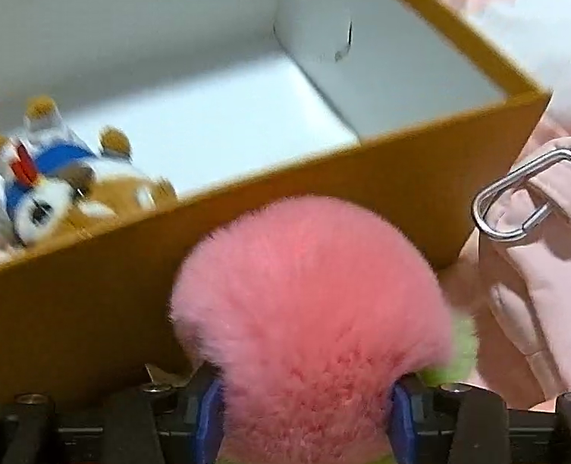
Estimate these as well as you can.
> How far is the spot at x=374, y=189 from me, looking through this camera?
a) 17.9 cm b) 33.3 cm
a) 17.9 cm
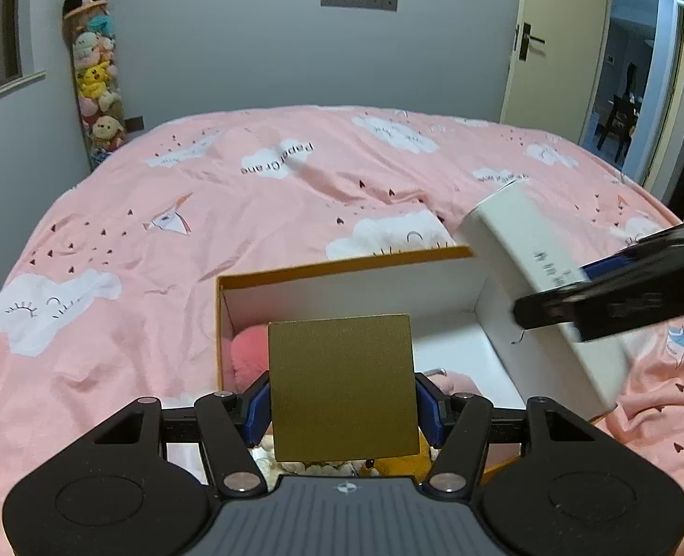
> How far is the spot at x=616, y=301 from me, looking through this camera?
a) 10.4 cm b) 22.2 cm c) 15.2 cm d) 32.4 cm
a) 10.4 cm
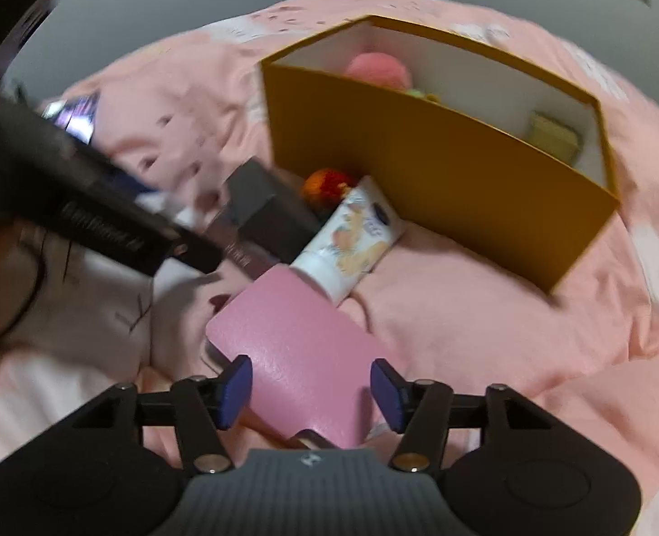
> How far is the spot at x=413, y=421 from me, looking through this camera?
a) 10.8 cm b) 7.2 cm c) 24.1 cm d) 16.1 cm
b) 7.2 cm
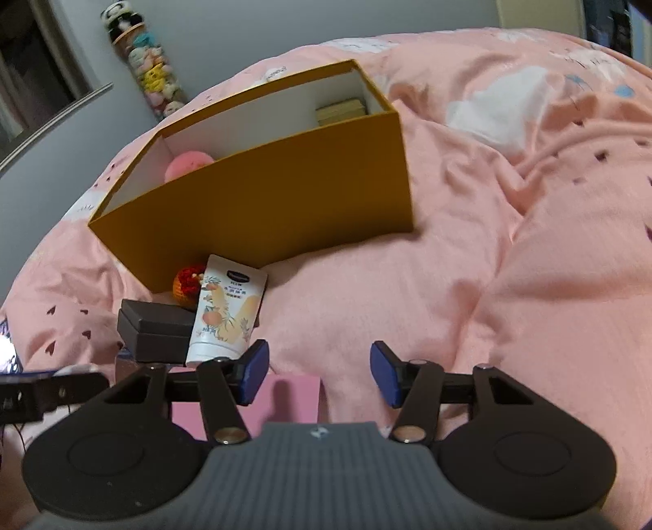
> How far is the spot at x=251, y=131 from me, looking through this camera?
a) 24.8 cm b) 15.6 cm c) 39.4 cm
c) 39.4 cm
